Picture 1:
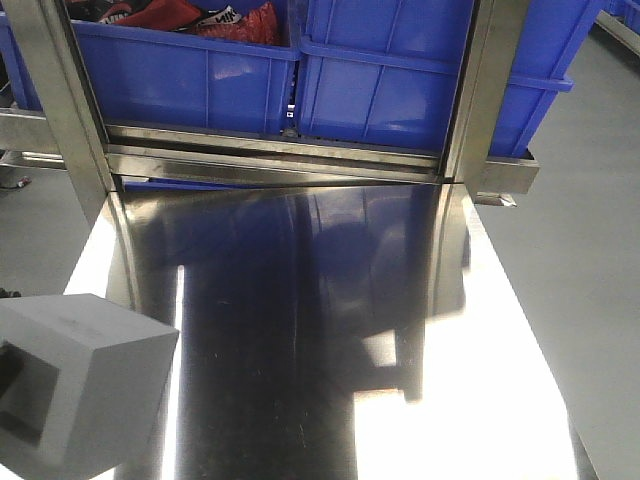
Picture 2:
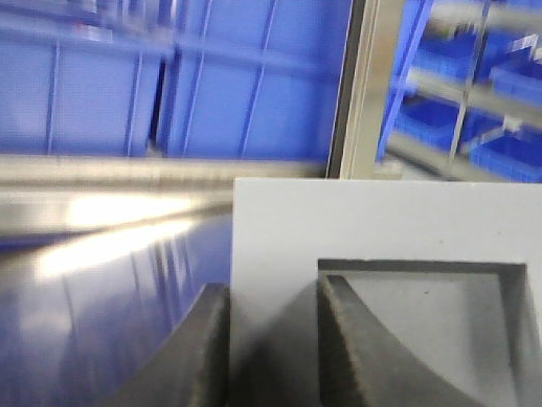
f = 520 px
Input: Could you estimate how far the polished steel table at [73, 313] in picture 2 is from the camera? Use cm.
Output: About 47.9 centimetres.
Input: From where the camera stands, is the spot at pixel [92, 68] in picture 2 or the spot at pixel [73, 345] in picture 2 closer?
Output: the spot at pixel [73, 345] in picture 2
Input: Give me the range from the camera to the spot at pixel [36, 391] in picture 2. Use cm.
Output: Around 39.1 centimetres.
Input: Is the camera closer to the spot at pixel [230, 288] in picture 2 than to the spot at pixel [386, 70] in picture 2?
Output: yes
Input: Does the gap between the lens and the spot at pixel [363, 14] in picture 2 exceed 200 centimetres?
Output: no
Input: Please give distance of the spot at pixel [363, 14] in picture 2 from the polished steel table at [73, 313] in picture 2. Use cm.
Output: Just about 52.3 centimetres.
